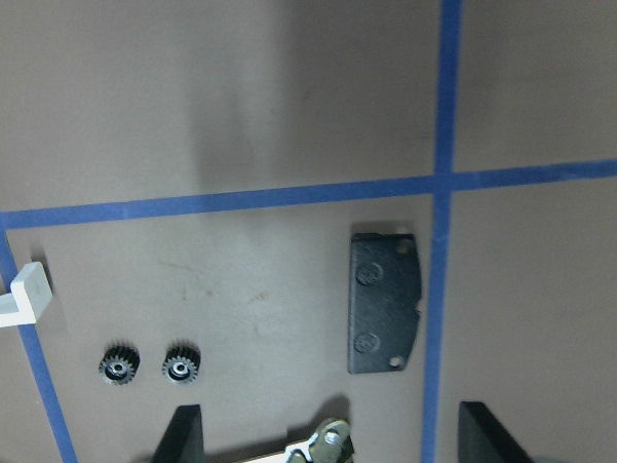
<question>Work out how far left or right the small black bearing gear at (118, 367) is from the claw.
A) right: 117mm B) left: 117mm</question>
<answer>B) left: 117mm</answer>
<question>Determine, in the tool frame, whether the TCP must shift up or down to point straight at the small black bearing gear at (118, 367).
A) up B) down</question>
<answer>B) down</answer>
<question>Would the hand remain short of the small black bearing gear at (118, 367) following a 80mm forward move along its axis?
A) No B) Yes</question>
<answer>B) Yes</answer>
